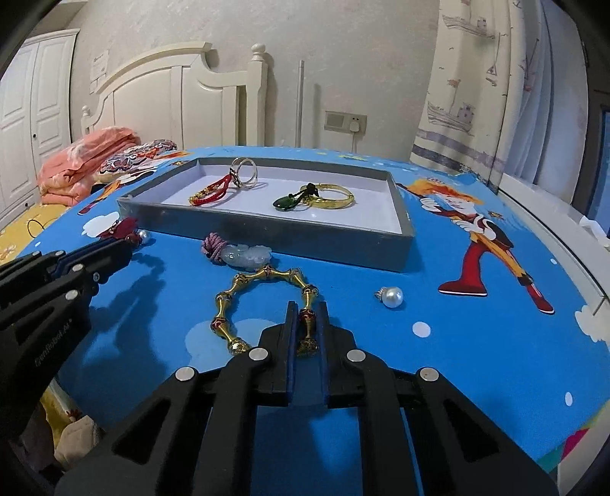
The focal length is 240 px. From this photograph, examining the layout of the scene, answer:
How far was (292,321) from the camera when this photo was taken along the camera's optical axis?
9.5 cm

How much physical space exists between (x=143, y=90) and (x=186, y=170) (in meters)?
1.187

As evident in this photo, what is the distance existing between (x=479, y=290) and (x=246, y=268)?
188 mm

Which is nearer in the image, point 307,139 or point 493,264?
point 493,264

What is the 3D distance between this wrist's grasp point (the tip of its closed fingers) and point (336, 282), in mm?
39

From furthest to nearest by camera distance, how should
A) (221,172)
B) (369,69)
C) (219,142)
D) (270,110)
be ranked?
(219,142) > (270,110) > (369,69) > (221,172)

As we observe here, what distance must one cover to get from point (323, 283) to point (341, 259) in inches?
1.03

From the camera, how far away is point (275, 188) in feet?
0.959

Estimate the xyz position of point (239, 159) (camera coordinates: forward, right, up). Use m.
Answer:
(0.318, -0.099, 0.136)

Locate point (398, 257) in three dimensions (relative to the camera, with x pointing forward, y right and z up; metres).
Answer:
(0.163, 0.067, -0.004)

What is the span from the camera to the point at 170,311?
12.8 cm

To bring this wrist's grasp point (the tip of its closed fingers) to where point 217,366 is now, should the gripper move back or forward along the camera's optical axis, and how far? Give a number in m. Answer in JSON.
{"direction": "back", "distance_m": 0.026}

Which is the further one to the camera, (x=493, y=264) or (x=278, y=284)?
(x=493, y=264)

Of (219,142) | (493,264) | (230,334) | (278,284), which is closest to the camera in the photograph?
(230,334)

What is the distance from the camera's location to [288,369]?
7.0 centimetres

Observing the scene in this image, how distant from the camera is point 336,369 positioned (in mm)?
70

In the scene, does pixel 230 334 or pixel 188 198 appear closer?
pixel 230 334

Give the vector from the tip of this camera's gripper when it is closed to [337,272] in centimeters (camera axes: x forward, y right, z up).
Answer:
(4.0, 2.1, 2.2)

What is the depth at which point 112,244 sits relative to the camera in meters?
0.110

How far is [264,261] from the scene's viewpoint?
16.2 cm

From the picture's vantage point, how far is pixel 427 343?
0.119 m

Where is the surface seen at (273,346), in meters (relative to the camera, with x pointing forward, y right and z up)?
(0.081, -0.012, -0.034)

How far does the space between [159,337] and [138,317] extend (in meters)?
0.025

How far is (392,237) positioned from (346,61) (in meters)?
0.970

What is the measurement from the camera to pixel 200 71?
77.2 centimetres

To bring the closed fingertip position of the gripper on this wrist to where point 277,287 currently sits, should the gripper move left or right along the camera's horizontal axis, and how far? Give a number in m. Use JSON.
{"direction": "left", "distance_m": 0.020}

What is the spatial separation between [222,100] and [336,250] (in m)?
1.049
